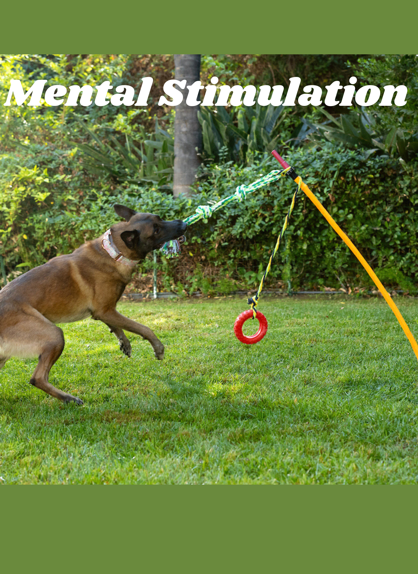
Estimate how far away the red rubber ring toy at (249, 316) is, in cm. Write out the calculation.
Edge pixels: (250, 309), (250, 344)
Actual span ≈ 29.6 cm
Span in the image = 344 - 309 = 35 px
Focal length ≈ 500 px
Distance = focal length × actual span / span in the image = 500 × 29.6 / 35 = 422.9 cm
